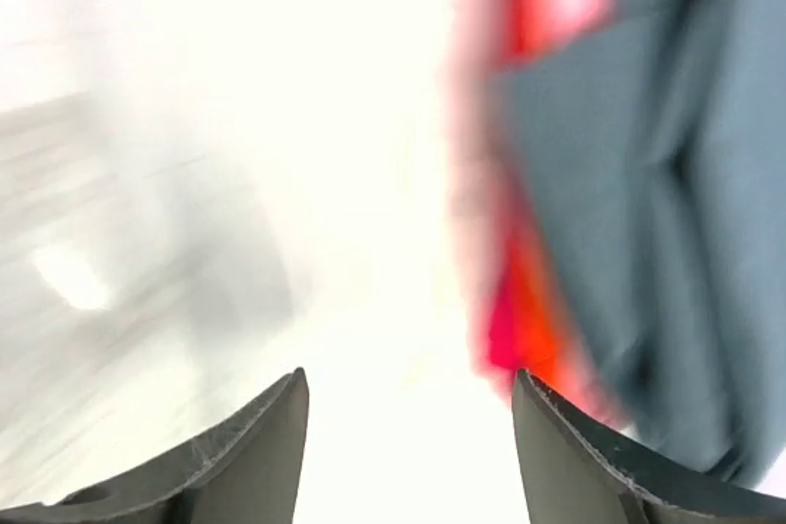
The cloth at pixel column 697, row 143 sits 10.7 cm from the gripper's fingertips.
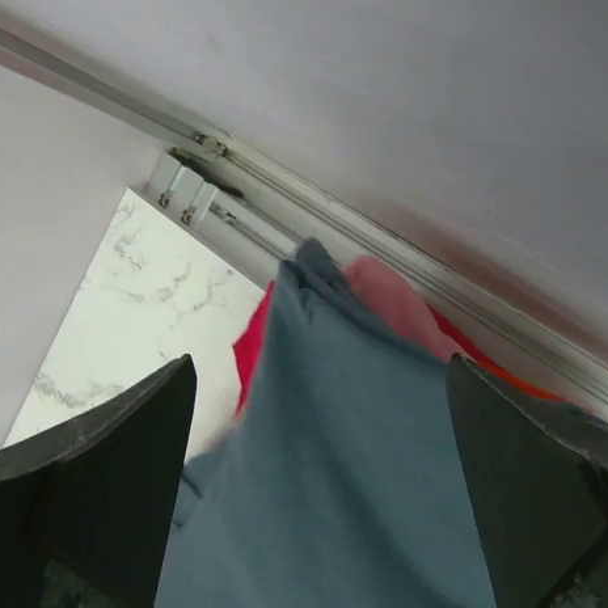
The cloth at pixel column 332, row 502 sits 13.1 cm from the gripper's fingertips.
